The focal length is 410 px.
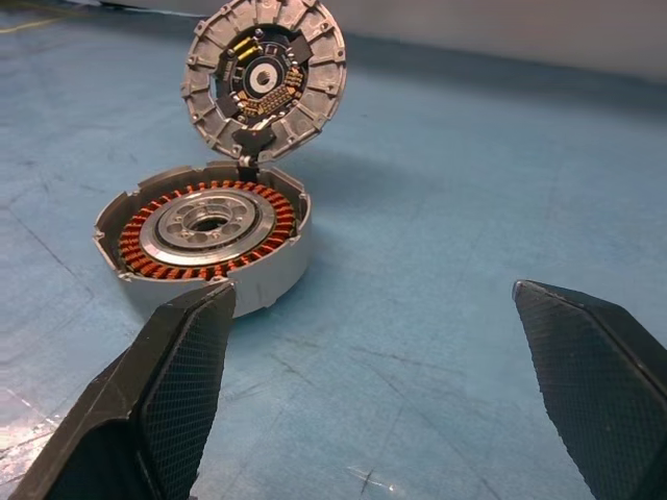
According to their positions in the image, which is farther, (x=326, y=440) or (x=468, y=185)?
(x=468, y=185)

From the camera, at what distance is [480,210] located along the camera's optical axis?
0.241m

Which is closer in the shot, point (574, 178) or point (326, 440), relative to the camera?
point (326, 440)

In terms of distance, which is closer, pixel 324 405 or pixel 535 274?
pixel 324 405

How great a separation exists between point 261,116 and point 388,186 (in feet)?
0.292

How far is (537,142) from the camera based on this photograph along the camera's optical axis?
302 mm

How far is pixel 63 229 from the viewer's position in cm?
23.6

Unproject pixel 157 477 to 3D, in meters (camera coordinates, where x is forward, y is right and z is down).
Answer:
(0.063, -0.027, 0.035)

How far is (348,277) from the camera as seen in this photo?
202 mm

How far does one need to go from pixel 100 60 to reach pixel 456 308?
496 millimetres

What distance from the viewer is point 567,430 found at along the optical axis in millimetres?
82

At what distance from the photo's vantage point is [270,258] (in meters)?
0.170

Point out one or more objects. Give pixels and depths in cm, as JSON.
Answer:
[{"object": "motor housing", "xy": [203, 251], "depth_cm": 17.7}, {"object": "lid", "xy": [264, 80], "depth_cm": 22.7}]

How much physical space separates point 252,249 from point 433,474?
10.9 centimetres

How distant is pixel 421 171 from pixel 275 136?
105 mm

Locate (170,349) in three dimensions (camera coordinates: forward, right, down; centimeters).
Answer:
(7.0, -2.7, 1.7)

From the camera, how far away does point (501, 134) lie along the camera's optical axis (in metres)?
0.312

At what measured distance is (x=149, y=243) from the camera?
7.09 inches
